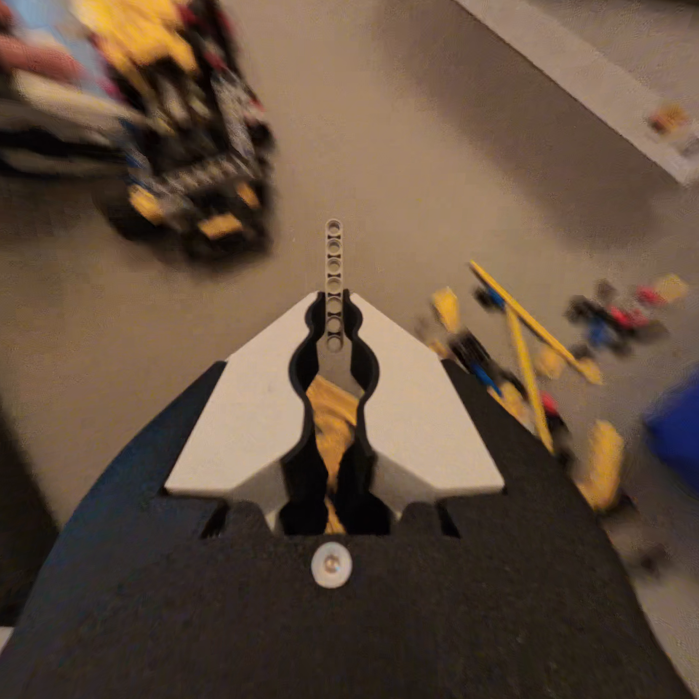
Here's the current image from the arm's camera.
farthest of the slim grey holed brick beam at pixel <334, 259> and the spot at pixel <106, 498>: The slim grey holed brick beam at pixel <334, 259>.
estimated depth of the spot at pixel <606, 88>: 212 mm.
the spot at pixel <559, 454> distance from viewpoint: 202 mm.
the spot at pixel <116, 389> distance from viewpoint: 227 mm.
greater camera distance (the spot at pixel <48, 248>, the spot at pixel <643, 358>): The spot at pixel <48, 248>.
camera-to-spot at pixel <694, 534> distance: 201 mm.
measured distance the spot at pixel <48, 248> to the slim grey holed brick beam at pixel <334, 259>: 244 mm.
